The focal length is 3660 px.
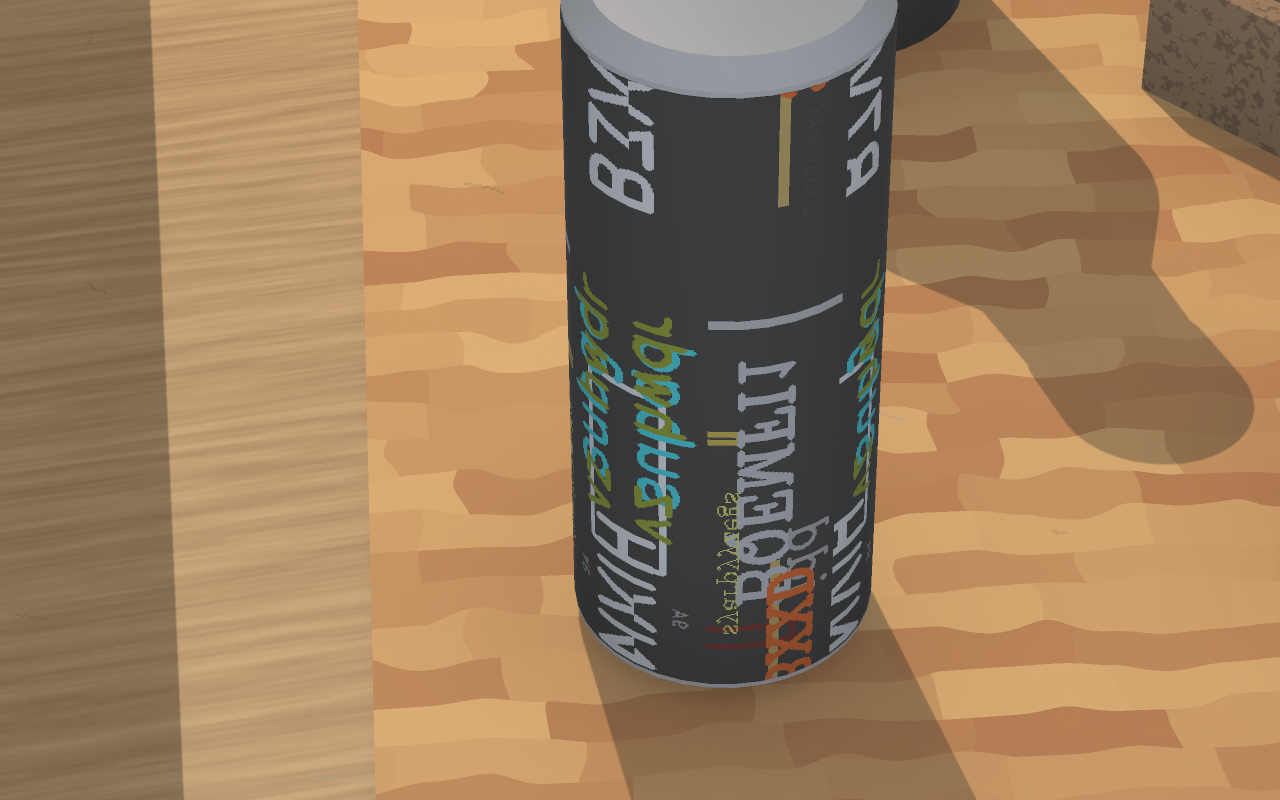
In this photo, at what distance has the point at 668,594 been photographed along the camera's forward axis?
2.047 ft

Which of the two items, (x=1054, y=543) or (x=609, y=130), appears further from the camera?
(x=1054, y=543)

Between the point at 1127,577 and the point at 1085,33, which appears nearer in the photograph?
the point at 1127,577

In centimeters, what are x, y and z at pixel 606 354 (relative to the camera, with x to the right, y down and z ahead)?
(-0.5, -0.7, 59.9)

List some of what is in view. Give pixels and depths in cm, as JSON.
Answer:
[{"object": "can", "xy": [725, 325], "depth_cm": 58.4}]

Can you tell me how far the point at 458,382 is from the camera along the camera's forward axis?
0.71m

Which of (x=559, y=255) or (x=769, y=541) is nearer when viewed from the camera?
(x=769, y=541)

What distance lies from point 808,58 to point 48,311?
0.731 feet

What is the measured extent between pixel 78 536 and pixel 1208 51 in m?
0.26

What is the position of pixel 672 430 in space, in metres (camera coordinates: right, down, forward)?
(0.005, 0.005, 0.600)

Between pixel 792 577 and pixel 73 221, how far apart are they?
201mm

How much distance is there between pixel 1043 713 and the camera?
63.6 cm

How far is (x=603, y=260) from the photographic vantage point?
0.59m

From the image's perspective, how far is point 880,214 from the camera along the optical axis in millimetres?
590

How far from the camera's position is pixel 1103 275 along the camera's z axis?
2.397 ft

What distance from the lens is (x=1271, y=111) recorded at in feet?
2.48

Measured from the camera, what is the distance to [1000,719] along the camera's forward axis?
635mm

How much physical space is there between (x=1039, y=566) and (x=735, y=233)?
12.3 cm
